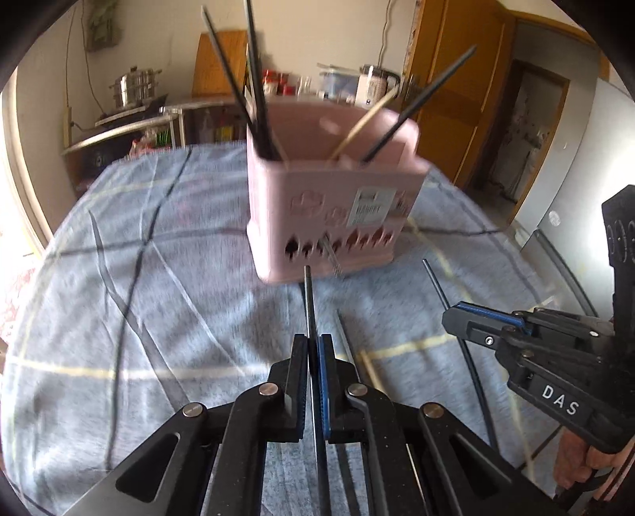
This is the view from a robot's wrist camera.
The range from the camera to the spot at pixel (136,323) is 15.7 cm.
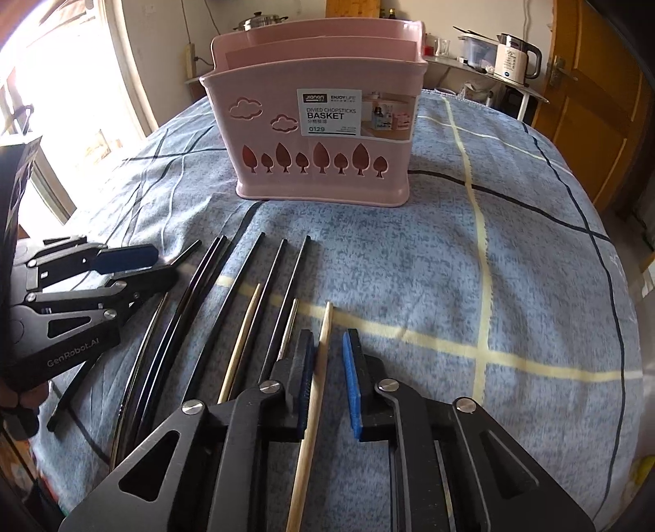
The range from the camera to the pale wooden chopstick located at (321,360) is 11.9 cm.
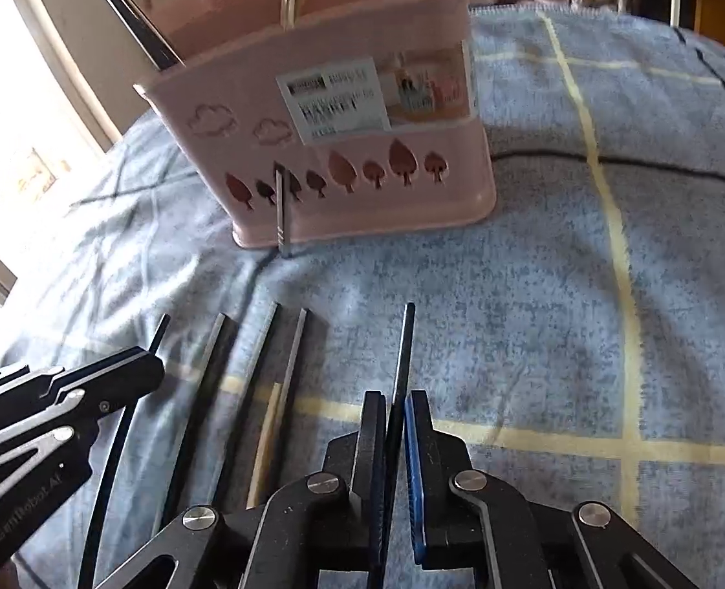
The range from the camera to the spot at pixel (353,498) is 7.4 cm.
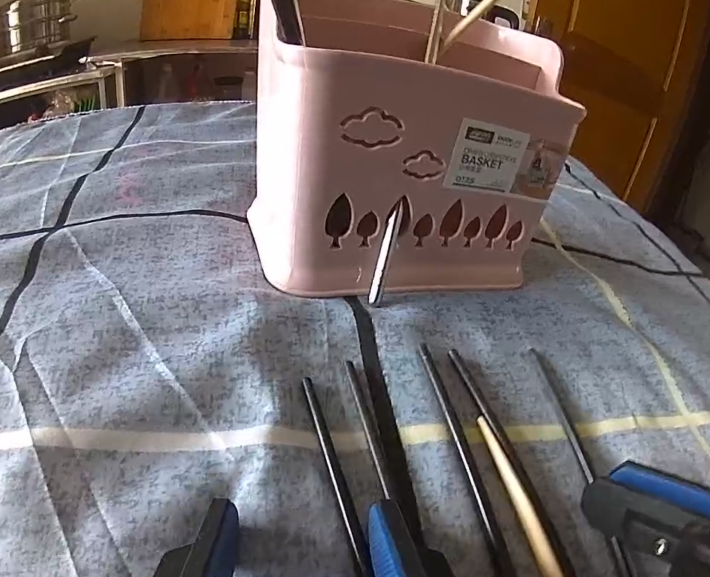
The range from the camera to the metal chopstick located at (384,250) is 20.1 cm.
